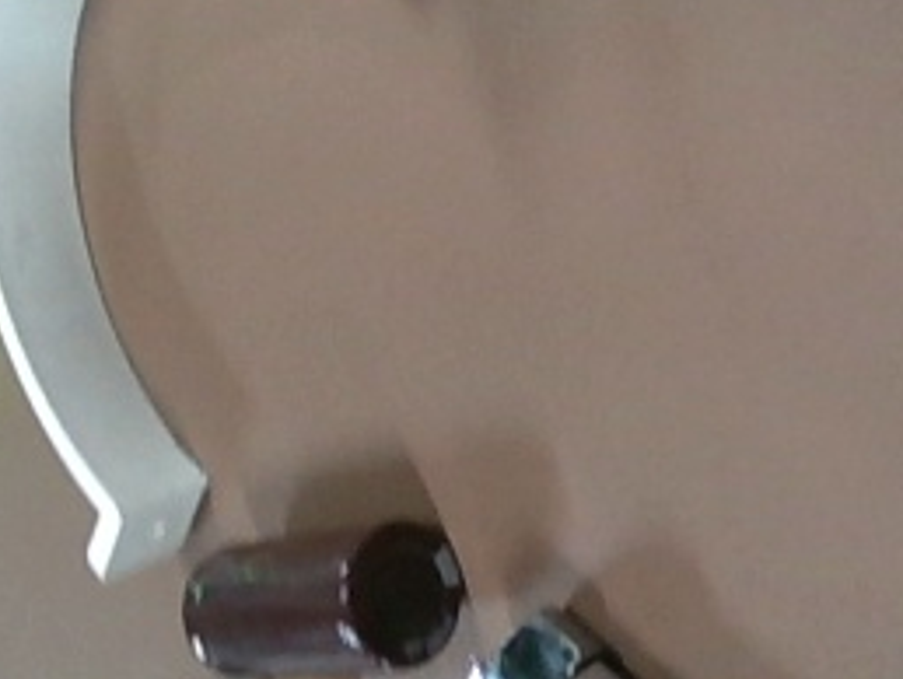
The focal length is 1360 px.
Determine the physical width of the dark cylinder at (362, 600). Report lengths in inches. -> roughly 1.1 inches
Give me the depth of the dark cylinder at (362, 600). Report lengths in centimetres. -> roughly 26.1 centimetres
